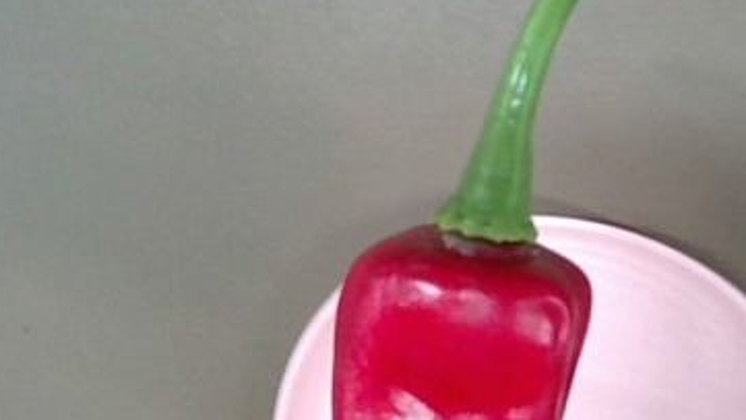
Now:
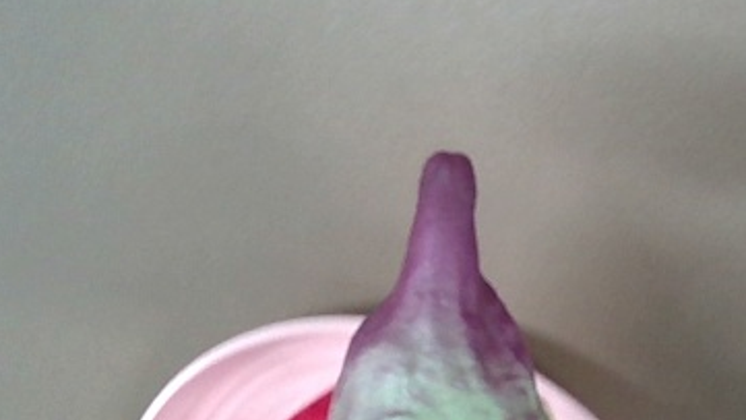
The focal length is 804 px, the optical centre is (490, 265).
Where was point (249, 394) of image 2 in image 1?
hidden
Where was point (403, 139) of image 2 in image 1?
[601, 58]
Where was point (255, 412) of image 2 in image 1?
hidden
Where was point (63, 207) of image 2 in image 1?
[256, 107]
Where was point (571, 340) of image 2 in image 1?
[736, 252]
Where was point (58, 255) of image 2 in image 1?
[244, 152]
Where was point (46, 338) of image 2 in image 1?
[219, 232]
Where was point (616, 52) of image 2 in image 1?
out of view
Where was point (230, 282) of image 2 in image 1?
[413, 185]
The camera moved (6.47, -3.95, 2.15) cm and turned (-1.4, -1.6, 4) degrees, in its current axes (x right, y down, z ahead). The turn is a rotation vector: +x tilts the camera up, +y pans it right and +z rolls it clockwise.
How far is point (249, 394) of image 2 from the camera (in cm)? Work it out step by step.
Match in image 1: hidden, so can't triangulate
Depth by eye ≈ 26.0 cm
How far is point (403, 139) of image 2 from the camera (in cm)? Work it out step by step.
Match in image 1: (601, 58)
Lens distortion: small
Corrected for the turn = (601, 58) rotated by (1.4, 1.6, -4) degrees = (609, 28)
Shift in x = 609 - 403 = 206 px
Pixels from centre = 609 - 490 = 119 px
Depth = (focal length × move right - pixels from centre × move ahead) / shift = (804 × 6.47 - 119 × 2.15) / 206 = (5201.88 - 255.85) / 206 = 4946.03 / 206 = 24.0 cm
